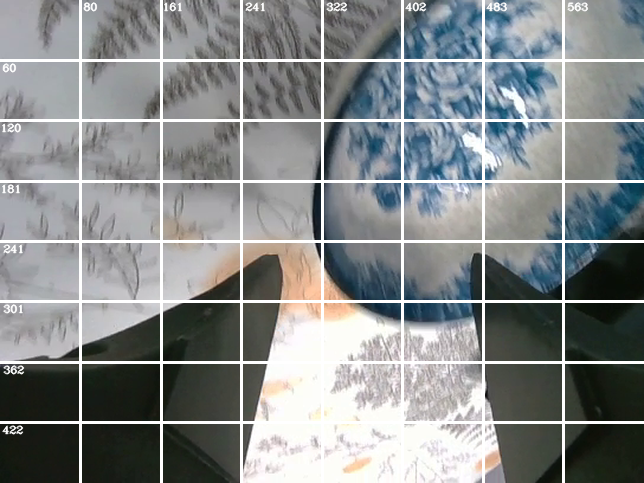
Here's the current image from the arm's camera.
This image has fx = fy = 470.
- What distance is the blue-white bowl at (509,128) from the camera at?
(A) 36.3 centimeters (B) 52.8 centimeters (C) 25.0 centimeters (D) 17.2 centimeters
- (D)
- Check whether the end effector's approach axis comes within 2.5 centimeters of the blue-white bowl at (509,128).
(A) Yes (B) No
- (B)
